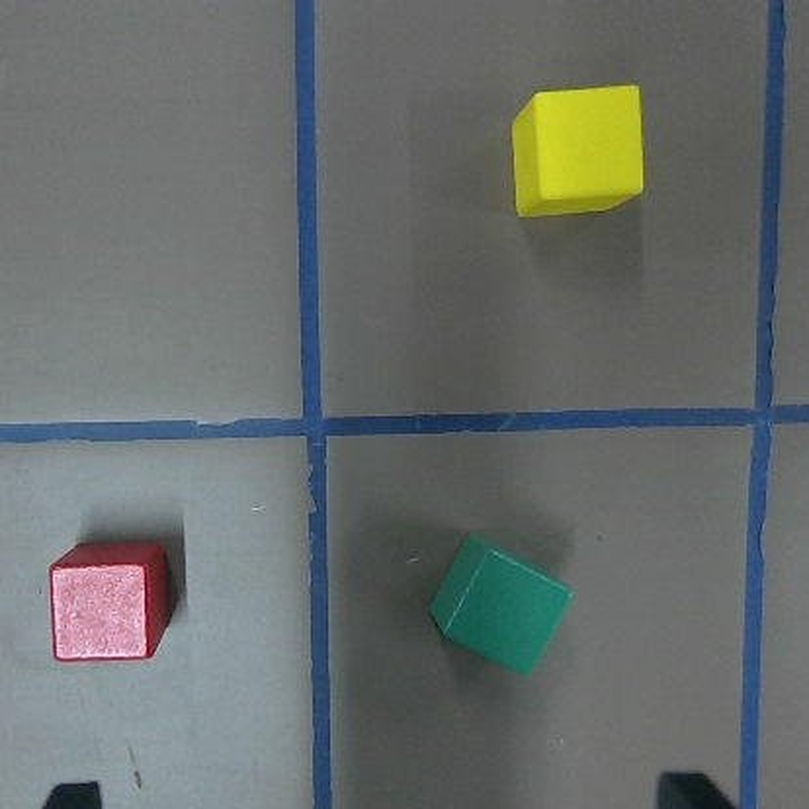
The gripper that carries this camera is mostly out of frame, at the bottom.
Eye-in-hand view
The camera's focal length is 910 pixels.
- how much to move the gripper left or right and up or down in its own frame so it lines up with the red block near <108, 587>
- 10.9 cm left, then 3.0 cm down
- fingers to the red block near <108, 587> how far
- roughly 30.0 cm
